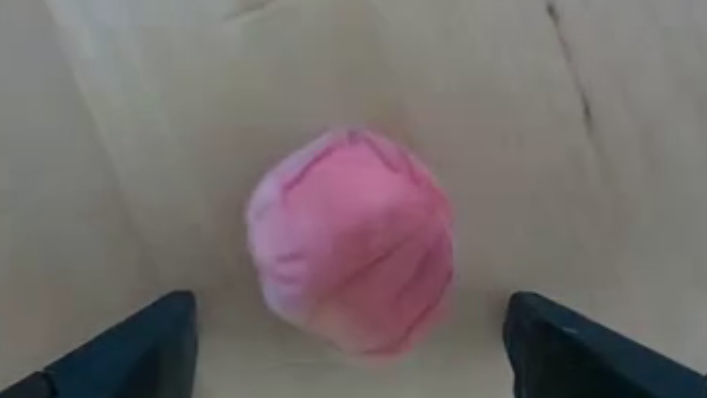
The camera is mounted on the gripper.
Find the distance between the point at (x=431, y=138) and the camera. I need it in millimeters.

103

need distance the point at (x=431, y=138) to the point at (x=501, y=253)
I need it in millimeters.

21

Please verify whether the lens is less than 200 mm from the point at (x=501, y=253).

Yes.

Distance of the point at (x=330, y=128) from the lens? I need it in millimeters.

102

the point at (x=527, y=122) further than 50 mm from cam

Yes.

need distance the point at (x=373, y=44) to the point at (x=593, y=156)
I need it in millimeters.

38

